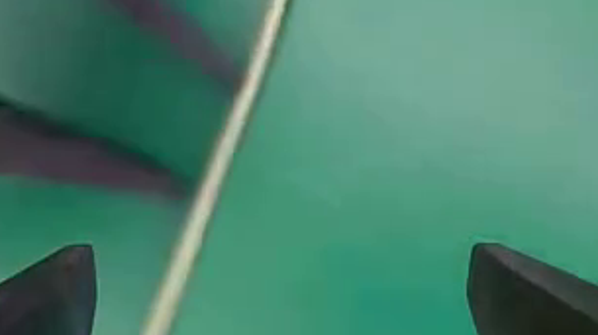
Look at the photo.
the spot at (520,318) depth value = 9.7cm
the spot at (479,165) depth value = 15.9cm
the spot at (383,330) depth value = 16.3cm
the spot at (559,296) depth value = 8.7cm
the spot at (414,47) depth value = 16.6cm
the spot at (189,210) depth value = 18.3cm
